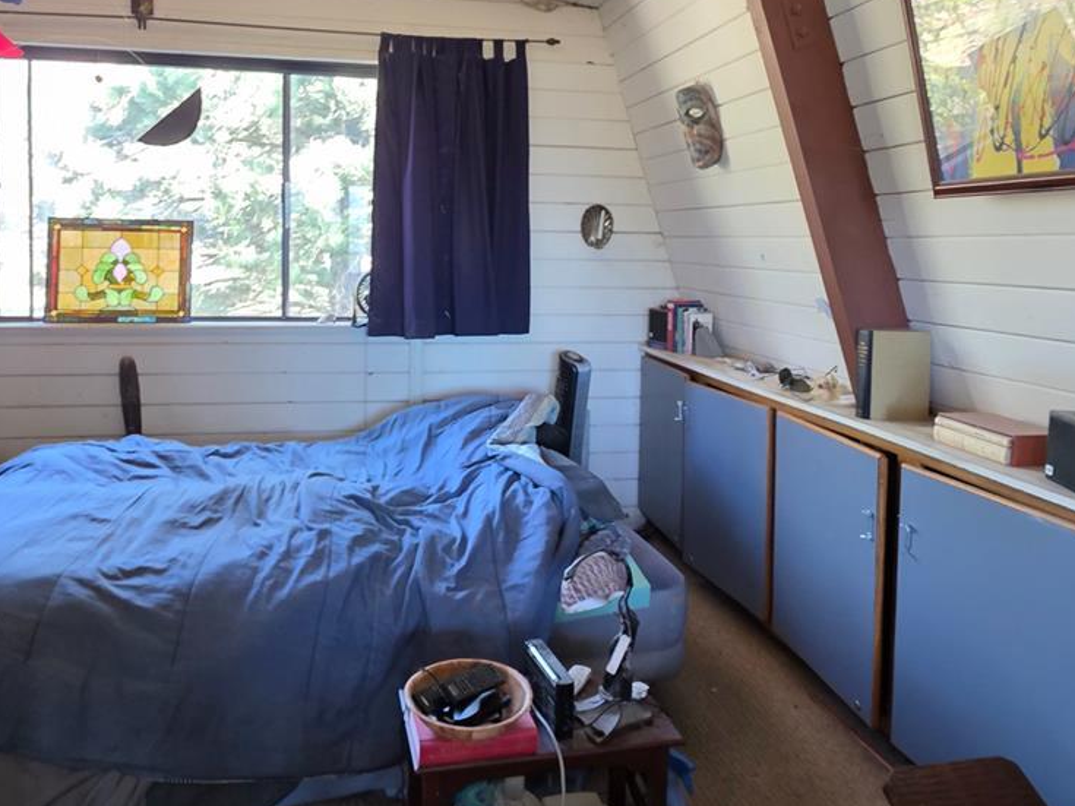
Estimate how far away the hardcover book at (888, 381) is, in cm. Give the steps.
Endpoints: (893, 329), (893, 422)
Physical span: about 25.8 cm
Apparent span = 422 - 329 = 93 px
Focal length: about 820 px
Distance = focal length * physical span / apparent span = 820 * 25.8 / 93 = 227.5 cm
